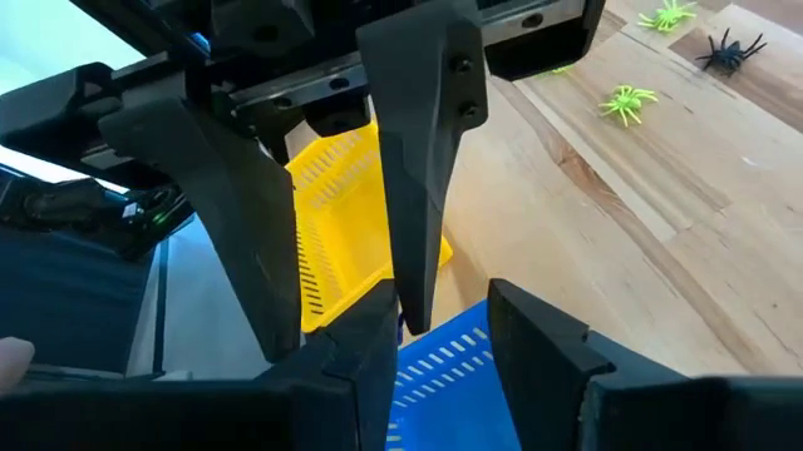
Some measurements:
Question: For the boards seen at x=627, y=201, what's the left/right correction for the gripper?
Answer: 0.122 m right.

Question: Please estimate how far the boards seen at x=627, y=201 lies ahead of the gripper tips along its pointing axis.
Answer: 0.139 m.

